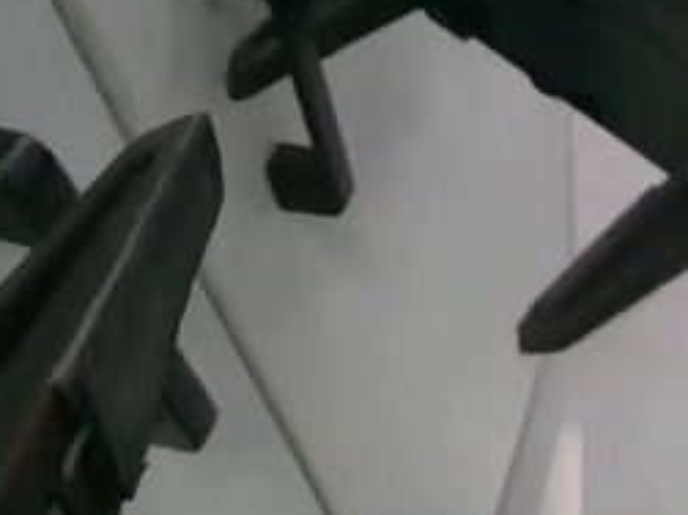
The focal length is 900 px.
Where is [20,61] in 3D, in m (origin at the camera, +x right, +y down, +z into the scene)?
(-0.062, -0.039, 0.181)

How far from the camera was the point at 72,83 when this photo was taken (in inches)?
7.67

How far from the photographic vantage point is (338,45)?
8.84 inches

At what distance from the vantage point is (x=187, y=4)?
0.211 meters

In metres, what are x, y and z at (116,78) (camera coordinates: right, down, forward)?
(-0.049, -0.040, 0.201)

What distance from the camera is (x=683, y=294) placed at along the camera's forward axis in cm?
86.8

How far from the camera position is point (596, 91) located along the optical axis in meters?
0.224

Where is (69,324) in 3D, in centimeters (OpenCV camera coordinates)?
(-2.5, 0.6, 8.9)

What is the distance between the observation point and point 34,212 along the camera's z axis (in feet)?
0.503

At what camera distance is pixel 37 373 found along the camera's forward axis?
8.4cm

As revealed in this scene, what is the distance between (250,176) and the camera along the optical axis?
253 mm

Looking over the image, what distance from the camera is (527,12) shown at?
0.226m
